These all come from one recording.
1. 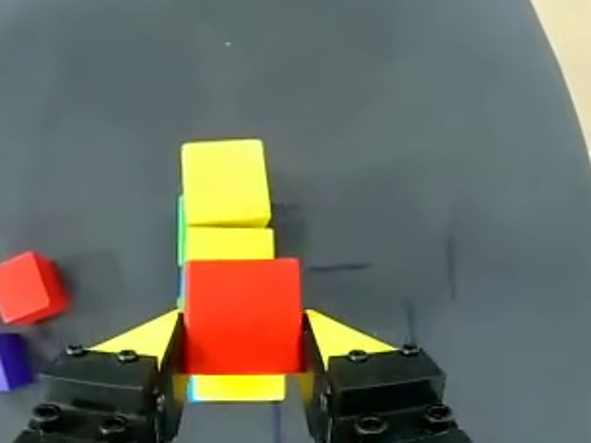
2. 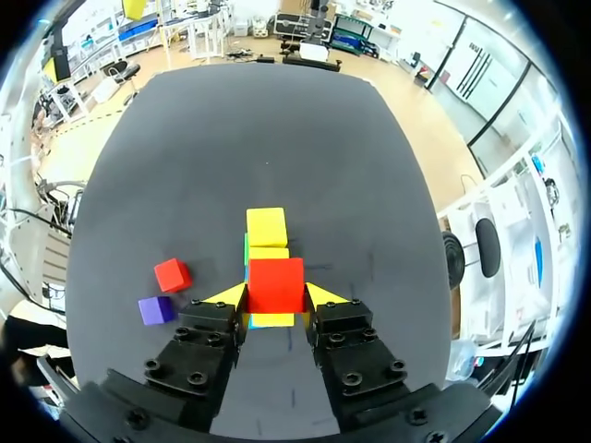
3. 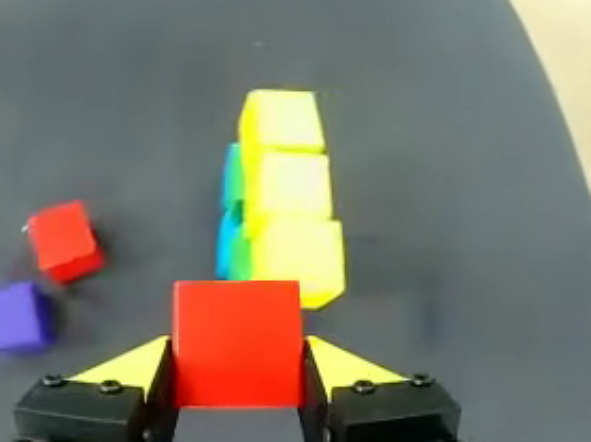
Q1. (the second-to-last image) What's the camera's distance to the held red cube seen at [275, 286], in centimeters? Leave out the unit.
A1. 9.9

